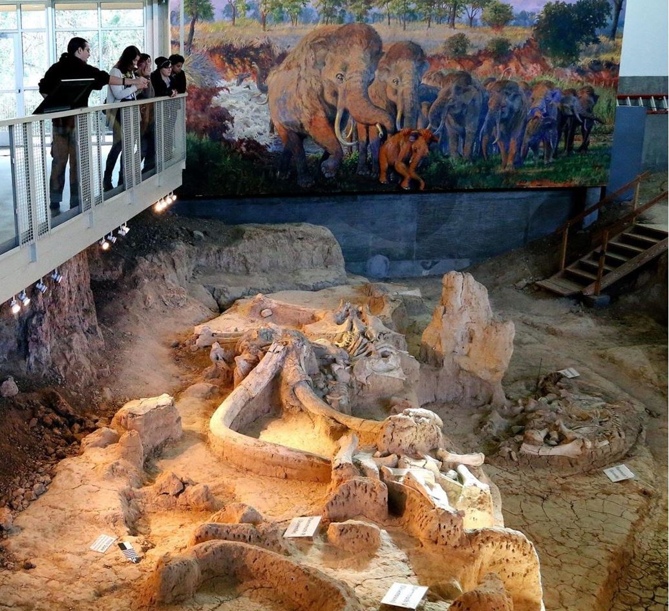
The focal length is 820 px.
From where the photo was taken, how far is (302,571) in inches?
236

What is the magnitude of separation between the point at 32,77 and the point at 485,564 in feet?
33.4

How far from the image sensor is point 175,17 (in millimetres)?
15328

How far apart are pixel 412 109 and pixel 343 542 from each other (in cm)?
1193

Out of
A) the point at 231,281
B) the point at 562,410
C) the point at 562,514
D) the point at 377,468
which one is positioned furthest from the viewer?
the point at 231,281

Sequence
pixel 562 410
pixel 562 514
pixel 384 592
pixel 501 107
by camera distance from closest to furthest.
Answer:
pixel 384 592 → pixel 562 514 → pixel 562 410 → pixel 501 107

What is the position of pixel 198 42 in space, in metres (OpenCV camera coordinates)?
(-2.59, -5.02, 15.71)

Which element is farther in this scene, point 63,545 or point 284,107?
point 284,107

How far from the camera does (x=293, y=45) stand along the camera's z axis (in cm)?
1612

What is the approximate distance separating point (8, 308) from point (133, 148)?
2329mm

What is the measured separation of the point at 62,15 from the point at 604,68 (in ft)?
36.4

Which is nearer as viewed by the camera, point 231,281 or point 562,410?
point 562,410

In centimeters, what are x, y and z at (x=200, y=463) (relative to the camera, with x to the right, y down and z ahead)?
(-140, 164, 859)

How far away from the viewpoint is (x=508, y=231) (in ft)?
60.5

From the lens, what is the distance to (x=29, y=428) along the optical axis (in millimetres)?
8594

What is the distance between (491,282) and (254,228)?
536 cm

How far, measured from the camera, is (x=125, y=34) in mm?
13641

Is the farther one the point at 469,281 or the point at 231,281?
the point at 231,281

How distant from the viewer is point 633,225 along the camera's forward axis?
55.0 feet

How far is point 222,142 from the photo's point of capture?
16297mm

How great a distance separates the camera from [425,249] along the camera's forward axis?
18141 mm

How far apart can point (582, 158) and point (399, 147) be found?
13.9 ft

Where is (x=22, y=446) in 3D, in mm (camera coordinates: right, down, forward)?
(-3146, 1416, 8289)
